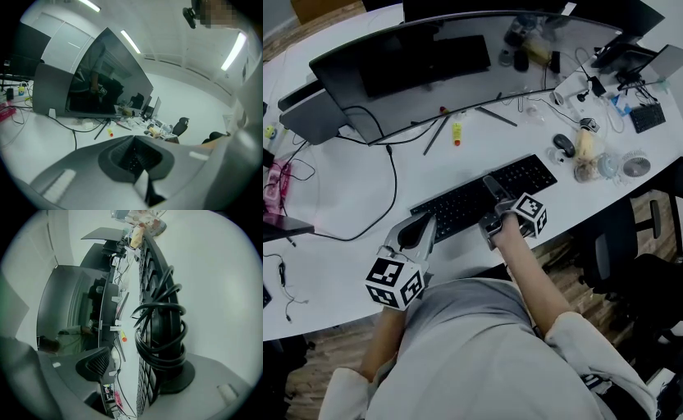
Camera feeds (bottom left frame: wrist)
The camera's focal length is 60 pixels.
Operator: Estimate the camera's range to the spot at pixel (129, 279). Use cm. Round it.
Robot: Close to 31 cm.
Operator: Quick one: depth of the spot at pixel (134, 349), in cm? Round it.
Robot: Depth: 21 cm.
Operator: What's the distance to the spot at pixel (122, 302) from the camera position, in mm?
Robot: Estimated at 353 mm.
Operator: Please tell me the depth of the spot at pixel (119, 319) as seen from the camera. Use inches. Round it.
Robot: The depth is 14 in.
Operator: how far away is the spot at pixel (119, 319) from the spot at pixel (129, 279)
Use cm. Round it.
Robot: 24 cm or so.
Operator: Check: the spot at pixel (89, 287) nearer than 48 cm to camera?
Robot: Yes
